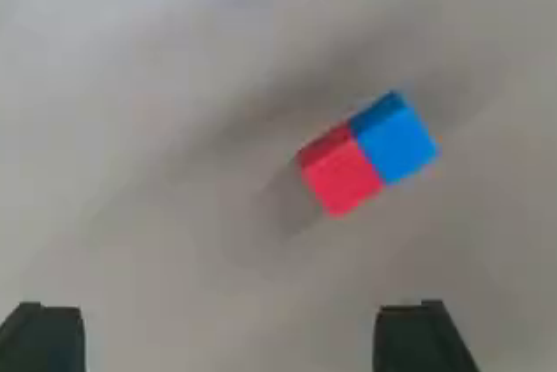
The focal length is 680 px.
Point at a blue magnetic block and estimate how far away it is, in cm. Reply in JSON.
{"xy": [397, 136], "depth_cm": 37.5}
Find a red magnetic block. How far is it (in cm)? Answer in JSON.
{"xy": [335, 170], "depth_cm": 37.4}
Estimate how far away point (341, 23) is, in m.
0.395
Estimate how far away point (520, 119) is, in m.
0.416
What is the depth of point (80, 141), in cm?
40.0
